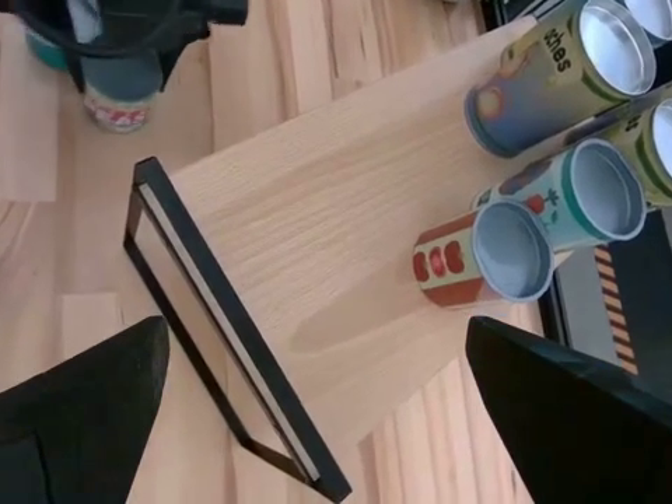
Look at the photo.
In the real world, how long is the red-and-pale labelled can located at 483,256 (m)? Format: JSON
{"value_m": 0.084}

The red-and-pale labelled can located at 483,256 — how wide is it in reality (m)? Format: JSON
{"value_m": 0.056}

